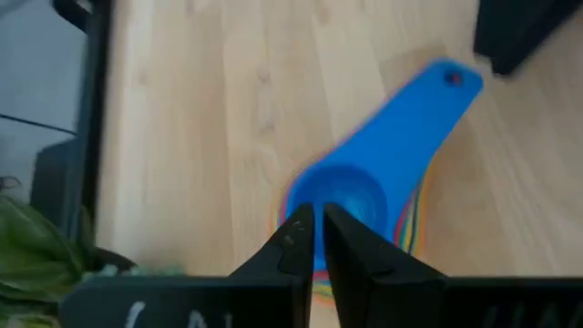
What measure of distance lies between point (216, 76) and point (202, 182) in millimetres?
108

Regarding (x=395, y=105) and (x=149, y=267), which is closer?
(x=395, y=105)

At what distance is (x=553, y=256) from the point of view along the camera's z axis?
17.0 cm

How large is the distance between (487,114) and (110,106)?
1.238 ft

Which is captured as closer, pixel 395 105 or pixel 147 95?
pixel 395 105

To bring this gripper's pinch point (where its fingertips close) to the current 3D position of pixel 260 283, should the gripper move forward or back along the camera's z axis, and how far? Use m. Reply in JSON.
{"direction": "back", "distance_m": 0.075}

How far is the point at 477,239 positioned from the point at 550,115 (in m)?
0.092

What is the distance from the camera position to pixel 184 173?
28.1 cm

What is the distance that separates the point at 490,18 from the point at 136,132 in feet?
1.051

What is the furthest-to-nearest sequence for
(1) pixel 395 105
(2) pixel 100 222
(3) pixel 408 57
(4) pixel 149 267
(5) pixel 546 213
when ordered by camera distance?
1. (2) pixel 100 222
2. (4) pixel 149 267
3. (3) pixel 408 57
4. (5) pixel 546 213
5. (1) pixel 395 105

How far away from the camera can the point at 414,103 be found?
0.154 meters

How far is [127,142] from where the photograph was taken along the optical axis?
319 mm

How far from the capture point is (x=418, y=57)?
0.225 meters

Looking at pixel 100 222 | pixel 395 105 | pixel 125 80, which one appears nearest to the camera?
pixel 395 105

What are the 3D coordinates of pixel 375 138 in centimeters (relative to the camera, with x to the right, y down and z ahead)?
(4.2, -1.4, 15.1)

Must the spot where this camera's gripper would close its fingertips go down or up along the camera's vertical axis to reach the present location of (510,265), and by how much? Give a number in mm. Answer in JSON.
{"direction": "down", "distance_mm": 40}

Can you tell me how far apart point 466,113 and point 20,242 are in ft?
0.978

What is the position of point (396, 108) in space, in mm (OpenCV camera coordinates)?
(54, -30, 154)

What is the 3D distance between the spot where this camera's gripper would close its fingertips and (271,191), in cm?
13.8

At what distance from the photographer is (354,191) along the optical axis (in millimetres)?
146

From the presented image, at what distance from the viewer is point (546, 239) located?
0.566 feet

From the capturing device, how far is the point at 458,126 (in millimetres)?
204

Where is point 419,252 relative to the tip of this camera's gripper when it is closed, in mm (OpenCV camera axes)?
(73, 38, 86)

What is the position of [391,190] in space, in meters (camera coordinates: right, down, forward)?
(0.047, 0.011, 0.141)

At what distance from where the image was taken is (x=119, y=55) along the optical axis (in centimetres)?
36.0

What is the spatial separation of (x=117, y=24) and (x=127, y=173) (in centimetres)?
20.9

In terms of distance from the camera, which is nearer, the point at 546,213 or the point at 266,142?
the point at 546,213
